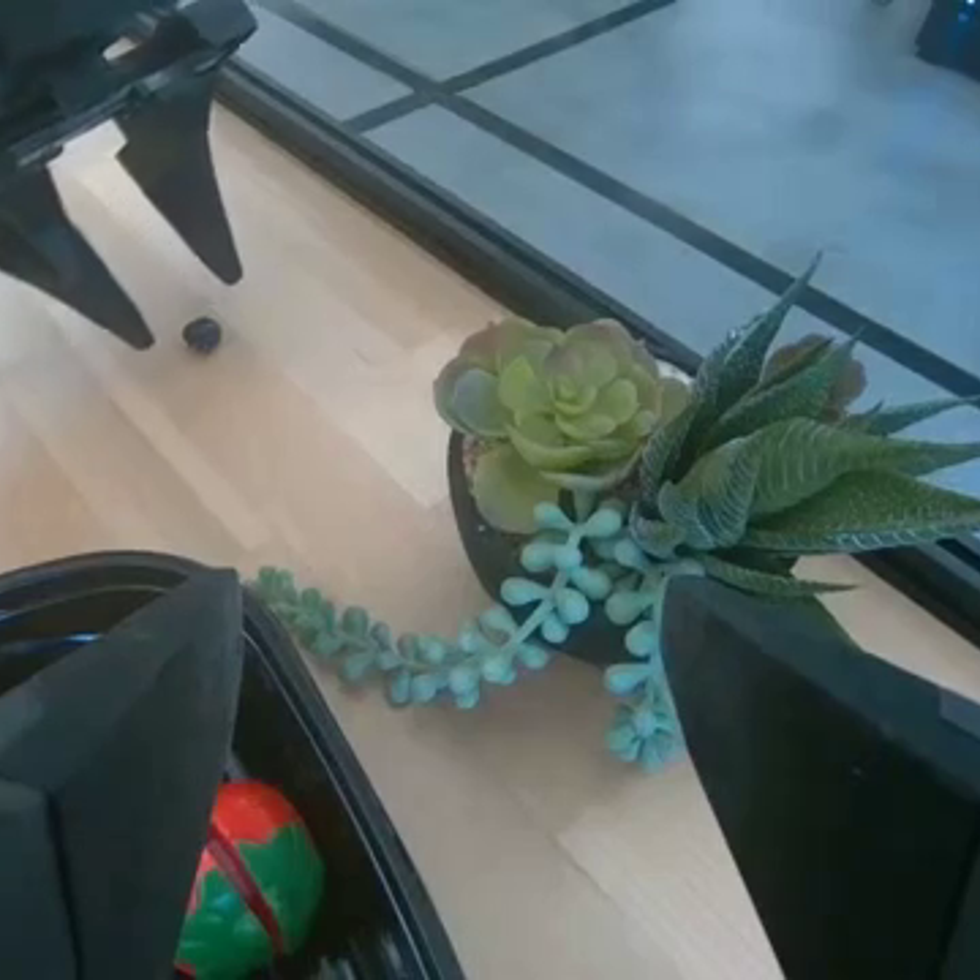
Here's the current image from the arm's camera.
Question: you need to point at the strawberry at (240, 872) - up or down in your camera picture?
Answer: Down.

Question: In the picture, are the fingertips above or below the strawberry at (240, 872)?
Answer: Above.

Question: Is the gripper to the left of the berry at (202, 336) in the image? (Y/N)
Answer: N.

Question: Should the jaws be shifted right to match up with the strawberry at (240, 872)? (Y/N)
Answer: N.

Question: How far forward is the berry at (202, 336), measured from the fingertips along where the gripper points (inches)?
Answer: About 10.6 inches.

